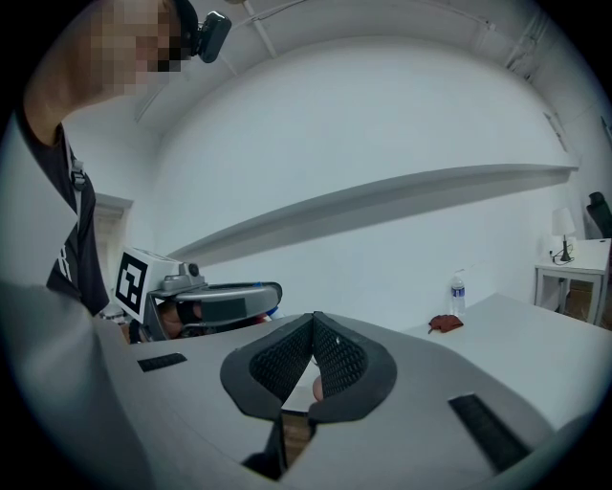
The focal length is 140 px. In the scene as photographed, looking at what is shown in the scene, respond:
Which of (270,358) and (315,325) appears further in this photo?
(315,325)

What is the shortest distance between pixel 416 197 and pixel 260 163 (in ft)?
2.072

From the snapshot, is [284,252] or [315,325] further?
[284,252]

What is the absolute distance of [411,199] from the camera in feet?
1.629

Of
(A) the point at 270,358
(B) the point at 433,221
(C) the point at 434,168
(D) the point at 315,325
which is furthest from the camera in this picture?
(B) the point at 433,221

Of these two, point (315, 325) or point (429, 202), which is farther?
point (429, 202)

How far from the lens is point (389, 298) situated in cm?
52.3

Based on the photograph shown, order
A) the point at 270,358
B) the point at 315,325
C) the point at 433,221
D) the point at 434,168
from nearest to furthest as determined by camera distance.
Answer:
1. the point at 270,358
2. the point at 315,325
3. the point at 434,168
4. the point at 433,221

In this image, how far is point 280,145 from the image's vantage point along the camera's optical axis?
1.581ft

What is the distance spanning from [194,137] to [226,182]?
1.777 ft

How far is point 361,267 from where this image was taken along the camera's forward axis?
541 millimetres

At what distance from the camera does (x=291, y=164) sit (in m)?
0.472

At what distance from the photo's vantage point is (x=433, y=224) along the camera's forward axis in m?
0.474

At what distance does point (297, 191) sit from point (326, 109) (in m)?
0.375

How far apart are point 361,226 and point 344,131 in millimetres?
361

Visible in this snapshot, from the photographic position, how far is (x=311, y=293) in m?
0.558

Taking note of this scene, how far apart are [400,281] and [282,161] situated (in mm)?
646

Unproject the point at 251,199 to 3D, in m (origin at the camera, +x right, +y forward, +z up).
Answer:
(-0.209, 0.500, 0.161)

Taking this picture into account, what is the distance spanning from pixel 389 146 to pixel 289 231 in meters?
0.479

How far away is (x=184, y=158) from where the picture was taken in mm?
649

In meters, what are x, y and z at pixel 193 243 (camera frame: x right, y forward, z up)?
(-0.548, 0.590, -0.001)

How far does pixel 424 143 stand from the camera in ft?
1.195

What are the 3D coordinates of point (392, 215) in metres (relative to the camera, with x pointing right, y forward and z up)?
(0.333, 0.516, 0.108)
